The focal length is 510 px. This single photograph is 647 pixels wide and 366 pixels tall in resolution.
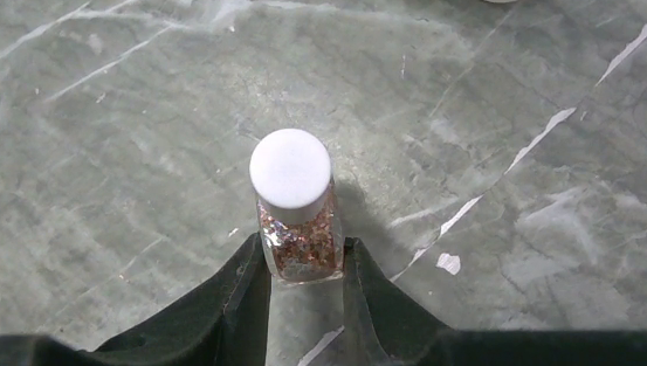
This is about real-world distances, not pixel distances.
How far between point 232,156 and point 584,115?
117mm

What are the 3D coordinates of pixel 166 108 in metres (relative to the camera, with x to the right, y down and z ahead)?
(-0.058, -0.028, 0.189)

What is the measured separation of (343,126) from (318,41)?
0.108 ft

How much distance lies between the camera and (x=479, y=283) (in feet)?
0.518

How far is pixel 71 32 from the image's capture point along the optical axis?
20.3cm

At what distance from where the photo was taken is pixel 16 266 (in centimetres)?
19.2

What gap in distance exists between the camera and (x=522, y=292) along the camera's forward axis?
155 millimetres

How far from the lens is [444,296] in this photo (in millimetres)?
159

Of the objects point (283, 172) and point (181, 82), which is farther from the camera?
point (181, 82)

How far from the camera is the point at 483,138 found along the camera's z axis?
0.164 metres

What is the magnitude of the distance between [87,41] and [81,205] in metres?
0.065

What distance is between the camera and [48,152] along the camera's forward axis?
0.644ft

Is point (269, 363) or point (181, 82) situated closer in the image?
point (269, 363)

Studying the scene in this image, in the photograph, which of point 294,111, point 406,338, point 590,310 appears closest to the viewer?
point 406,338

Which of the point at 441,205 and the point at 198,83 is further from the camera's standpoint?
the point at 198,83

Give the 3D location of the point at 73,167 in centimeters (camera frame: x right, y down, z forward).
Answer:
(-9.5, -0.6, 19.3)

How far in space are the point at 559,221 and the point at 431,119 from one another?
0.051 meters

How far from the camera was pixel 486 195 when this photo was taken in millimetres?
161

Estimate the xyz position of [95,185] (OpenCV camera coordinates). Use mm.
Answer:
(-85, 1, 190)

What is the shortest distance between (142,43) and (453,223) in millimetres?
134

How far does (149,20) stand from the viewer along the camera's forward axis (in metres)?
0.196

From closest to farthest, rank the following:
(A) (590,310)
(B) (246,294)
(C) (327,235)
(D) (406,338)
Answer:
(D) (406,338) → (B) (246,294) → (C) (327,235) → (A) (590,310)

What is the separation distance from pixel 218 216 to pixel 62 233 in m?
0.062
